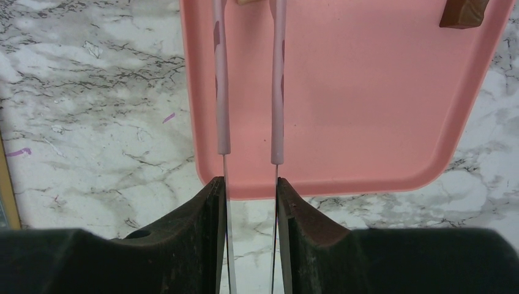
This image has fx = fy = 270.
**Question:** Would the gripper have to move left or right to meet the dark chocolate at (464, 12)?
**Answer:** right

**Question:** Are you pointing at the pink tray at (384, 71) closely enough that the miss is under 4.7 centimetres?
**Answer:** no

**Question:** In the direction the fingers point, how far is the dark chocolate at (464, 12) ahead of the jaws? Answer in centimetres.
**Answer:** 10.1 centimetres

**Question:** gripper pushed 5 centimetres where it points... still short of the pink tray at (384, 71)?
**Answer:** yes

